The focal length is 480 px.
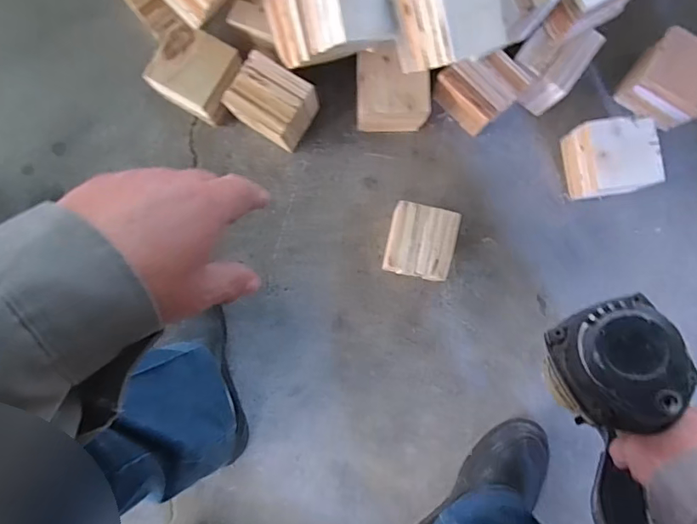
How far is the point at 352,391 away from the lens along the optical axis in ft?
2.274

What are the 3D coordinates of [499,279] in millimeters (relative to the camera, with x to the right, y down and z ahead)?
(222, 26, 702)

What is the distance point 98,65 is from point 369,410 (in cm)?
67.7

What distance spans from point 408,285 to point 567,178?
283 mm

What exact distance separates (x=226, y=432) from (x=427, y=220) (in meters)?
0.362

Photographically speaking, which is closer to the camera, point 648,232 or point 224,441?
point 224,441

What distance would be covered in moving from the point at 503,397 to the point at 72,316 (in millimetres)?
621

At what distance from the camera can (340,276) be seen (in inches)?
27.59

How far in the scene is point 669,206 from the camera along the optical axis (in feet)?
2.307

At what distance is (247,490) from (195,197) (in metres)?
0.561

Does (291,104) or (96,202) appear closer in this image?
(96,202)

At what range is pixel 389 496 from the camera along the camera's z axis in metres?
0.685

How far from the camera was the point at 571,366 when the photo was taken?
17.68 inches

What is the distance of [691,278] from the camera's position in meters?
0.714

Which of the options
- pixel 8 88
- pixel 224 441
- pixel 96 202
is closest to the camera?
pixel 96 202

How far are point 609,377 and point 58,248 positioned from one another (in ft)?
1.350

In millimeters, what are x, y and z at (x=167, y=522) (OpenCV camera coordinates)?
(-259, 374, 682)

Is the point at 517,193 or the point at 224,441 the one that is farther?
the point at 517,193

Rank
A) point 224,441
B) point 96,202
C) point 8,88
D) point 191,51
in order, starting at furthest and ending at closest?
point 8,88 → point 191,51 → point 224,441 → point 96,202

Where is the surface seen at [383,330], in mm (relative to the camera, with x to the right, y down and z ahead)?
(52, 100, 697)

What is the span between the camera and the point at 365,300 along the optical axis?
2.285 feet

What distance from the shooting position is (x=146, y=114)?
2.422ft

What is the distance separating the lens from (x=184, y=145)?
0.734 meters
